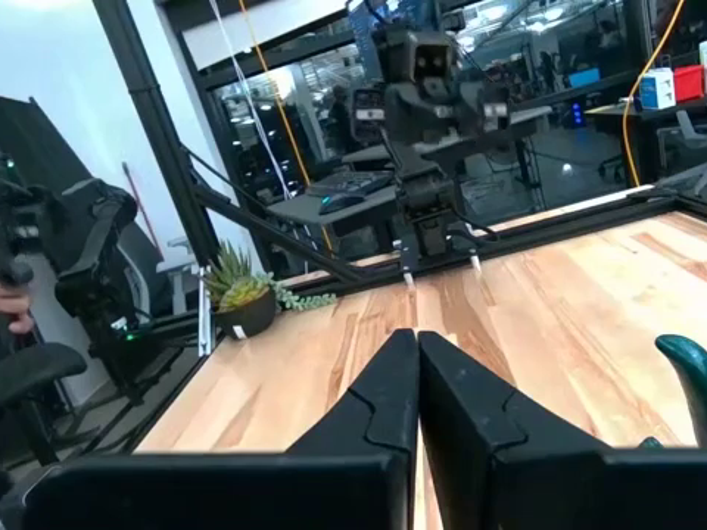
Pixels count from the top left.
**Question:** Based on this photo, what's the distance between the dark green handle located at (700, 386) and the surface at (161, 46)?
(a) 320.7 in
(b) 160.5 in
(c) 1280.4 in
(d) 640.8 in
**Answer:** b

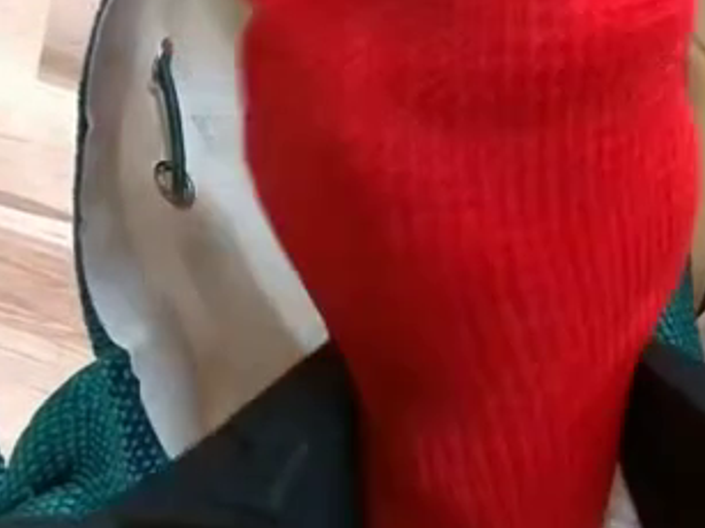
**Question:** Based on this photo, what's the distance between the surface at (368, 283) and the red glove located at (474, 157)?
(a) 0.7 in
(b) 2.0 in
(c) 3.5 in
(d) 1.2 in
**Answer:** a

